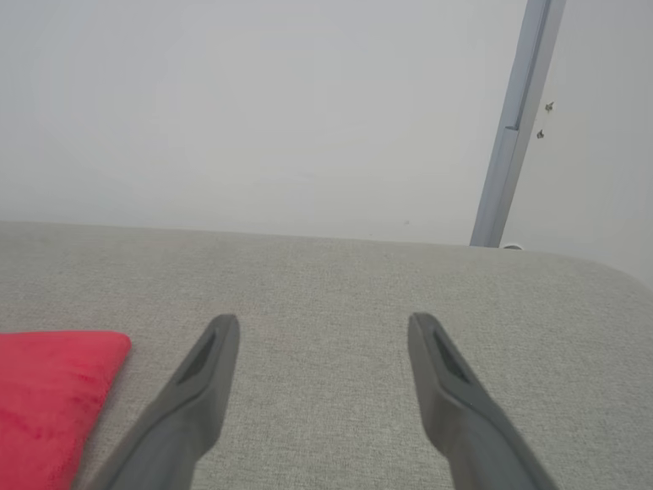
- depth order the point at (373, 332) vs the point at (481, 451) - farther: The point at (373, 332)
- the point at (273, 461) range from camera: 8.6 inches
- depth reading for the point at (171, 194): 24.0 inches
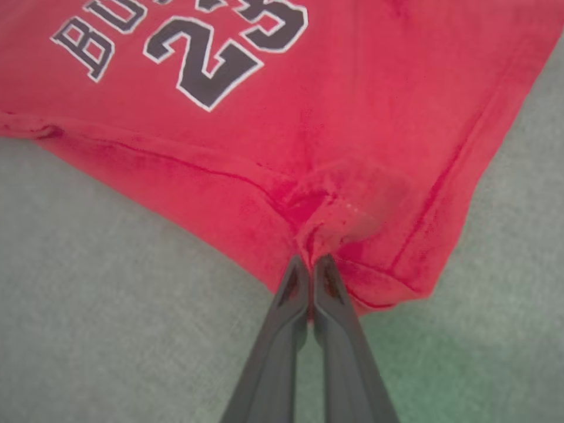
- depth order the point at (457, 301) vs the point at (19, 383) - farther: The point at (19, 383)
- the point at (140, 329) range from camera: 5.4 inches
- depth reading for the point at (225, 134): 5.9 inches
